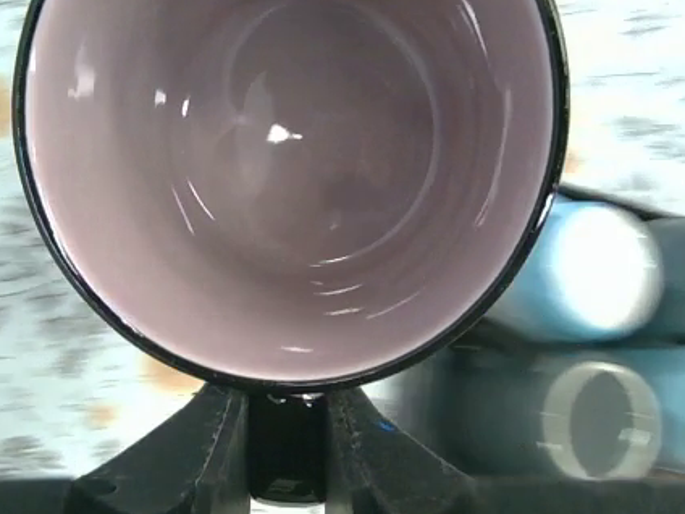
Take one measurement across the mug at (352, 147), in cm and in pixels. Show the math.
Physical span ≈ 8.7 cm
Endpoints: (18, 147), (563, 147)
Span in the image = 563 - 18 = 545 px
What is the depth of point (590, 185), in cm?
48.4
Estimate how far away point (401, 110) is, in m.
0.143
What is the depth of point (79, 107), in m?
0.111
